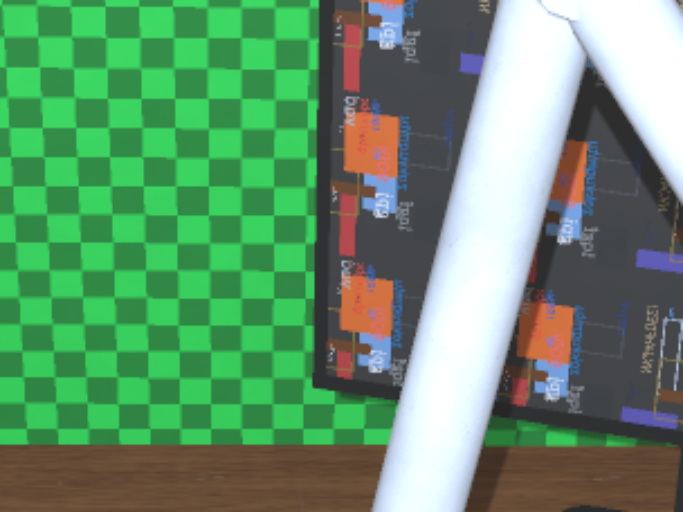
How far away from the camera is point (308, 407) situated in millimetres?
1841

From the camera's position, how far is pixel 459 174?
1.075m

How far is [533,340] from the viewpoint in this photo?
142.2cm

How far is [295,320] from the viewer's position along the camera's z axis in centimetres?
180.1

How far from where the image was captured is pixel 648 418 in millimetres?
1429

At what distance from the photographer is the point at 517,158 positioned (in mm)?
1052
